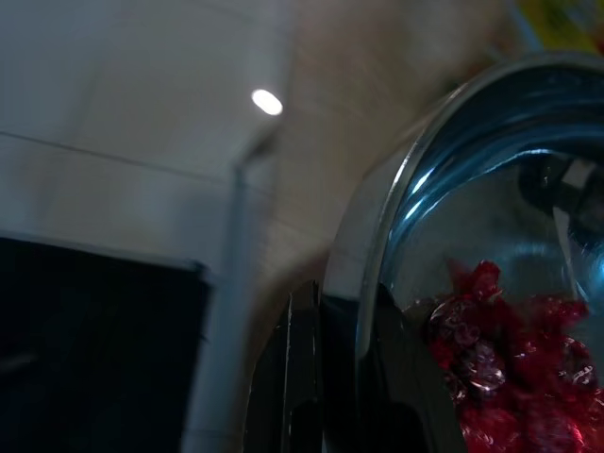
Measured in 3D, the distance from the spot at pixel (455, 191) to the spot at pixel (197, 276) is 0.795 m.
The spot at pixel (479, 188) lies at a distance from the spot at pixel (257, 270) of about 0.787 m.
The straight-line distance between the spot at pixel (96, 209) and the spot at pixel (360, 337) is 0.939 m.
The depth at the spot at pixel (479, 188) is 0.156 m.
The distance from the camera to the spot at pixel (455, 191) is 0.150 m.
The spot at pixel (4, 170) is at a depth of 0.860 m.
